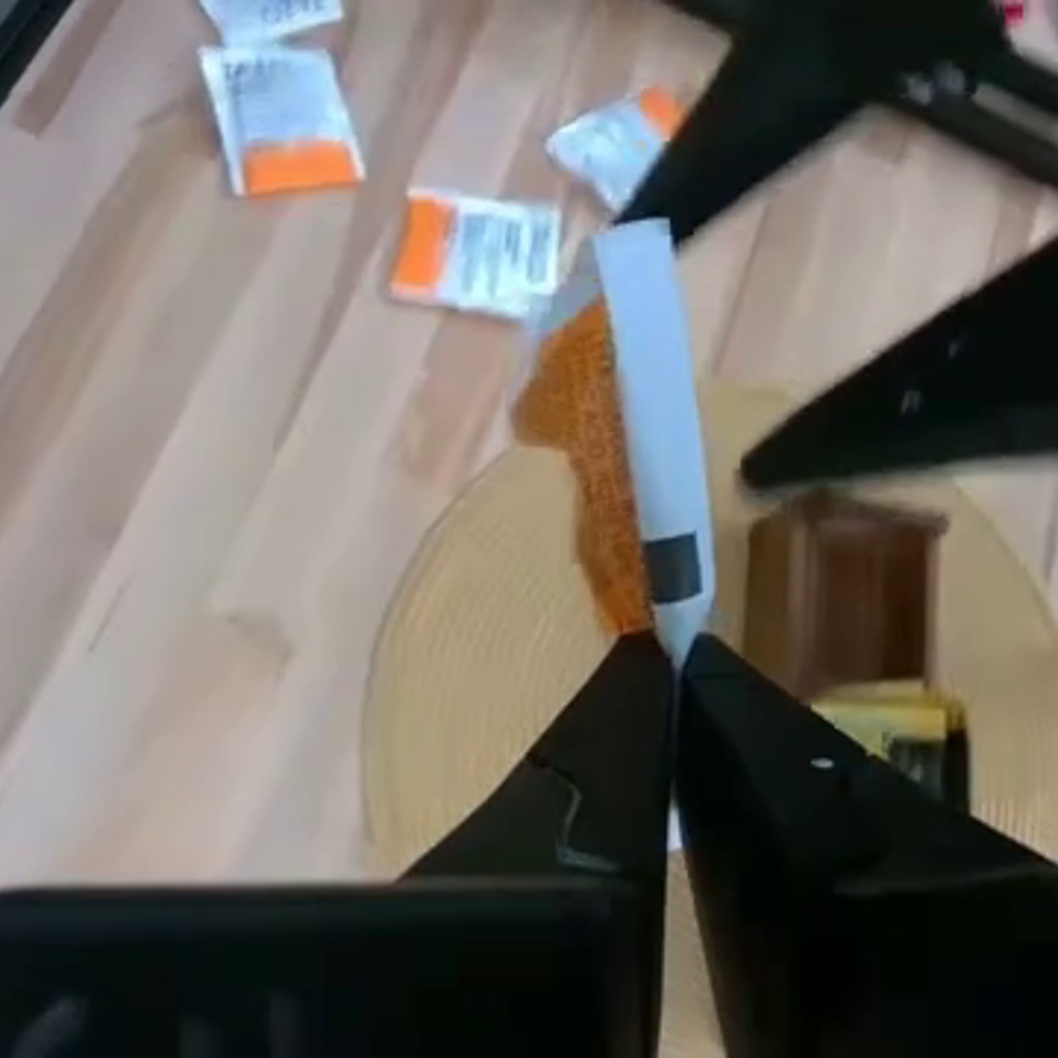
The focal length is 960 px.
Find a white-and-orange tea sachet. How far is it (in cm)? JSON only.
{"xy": [283, 116], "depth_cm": 48.1}
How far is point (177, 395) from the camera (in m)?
0.44
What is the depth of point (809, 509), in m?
0.45
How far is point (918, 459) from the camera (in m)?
0.17
